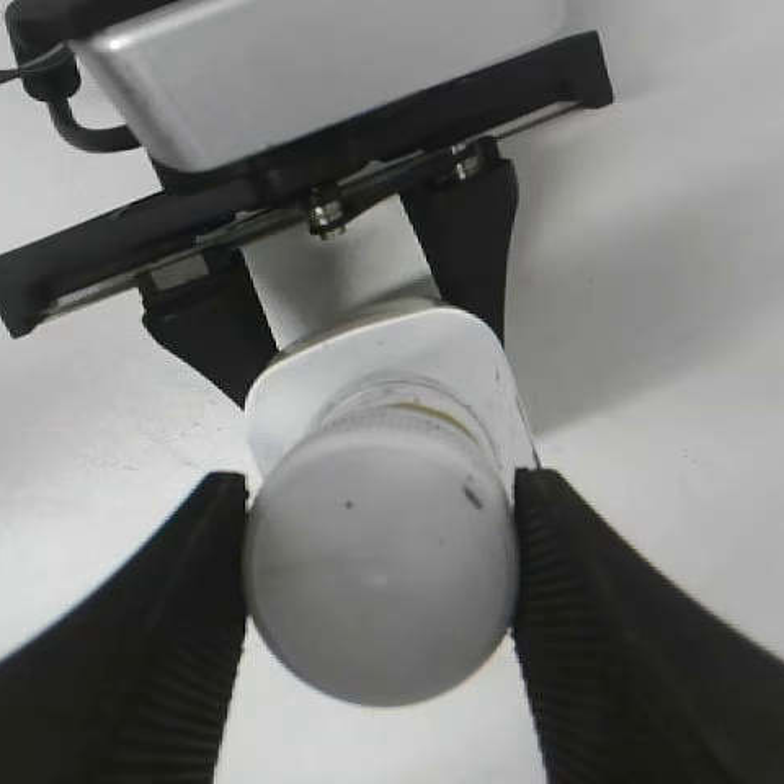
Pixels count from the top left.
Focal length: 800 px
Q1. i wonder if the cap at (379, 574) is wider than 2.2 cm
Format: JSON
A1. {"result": true}

